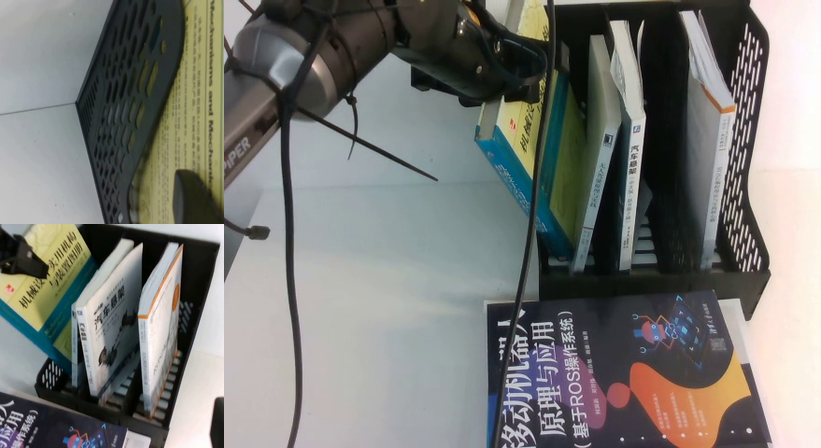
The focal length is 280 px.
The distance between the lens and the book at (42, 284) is 17.1 in.
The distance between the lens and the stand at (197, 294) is 21.3 in.
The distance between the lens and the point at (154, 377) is 19.2 in.
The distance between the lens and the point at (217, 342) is 24.6 in.
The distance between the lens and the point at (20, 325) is 16.6 in.
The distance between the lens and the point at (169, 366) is 24.0 in.
